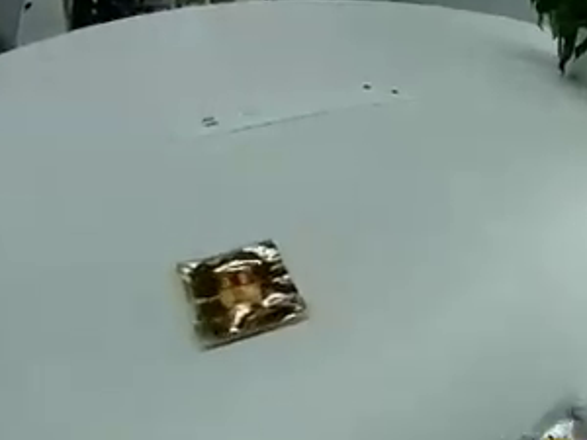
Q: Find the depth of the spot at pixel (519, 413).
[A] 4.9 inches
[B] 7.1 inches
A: B
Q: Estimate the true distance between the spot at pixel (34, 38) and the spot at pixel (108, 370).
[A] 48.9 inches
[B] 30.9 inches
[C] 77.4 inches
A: C
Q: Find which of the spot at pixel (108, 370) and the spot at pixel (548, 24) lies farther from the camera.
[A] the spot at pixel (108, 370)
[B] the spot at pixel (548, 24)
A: B
